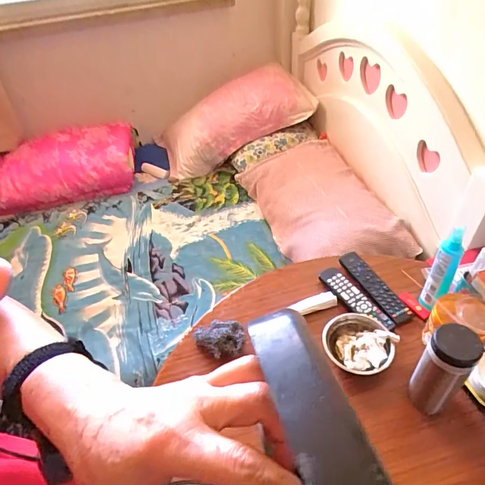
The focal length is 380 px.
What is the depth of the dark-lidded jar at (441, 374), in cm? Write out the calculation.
Opposite edges: (468, 327), (418, 410)
Real span across the line of sight ~ 15.2 cm
Span in pixels = sqrt((468 - 418)**2 + (410 - 327)**2) = 97 px
Distance = focal length * real span / span in pixels = 380 * 15.2 / 97 = 59.5 cm
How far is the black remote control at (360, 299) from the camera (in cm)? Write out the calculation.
Opposite edges: (326, 269), (389, 330)
Real span across the line of sight ~ 18.6 cm
Span in pixels = sqrt((389 - 326)**2 + (330 - 269)**2) = 88 px
Distance = focal length * real span / span in pixels = 380 * 18.6 / 88 = 80.3 cm
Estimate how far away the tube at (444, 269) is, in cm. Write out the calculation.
Opposite edges: (460, 227), (427, 310)
Real span across the line of sight ~ 17.0 cm
Span in pixels = sqrt((460 - 427)**2 + (310 - 227)**2) = 89 px
Distance = focal length * real span / span in pixels = 380 * 17.0 / 89 = 72.6 cm
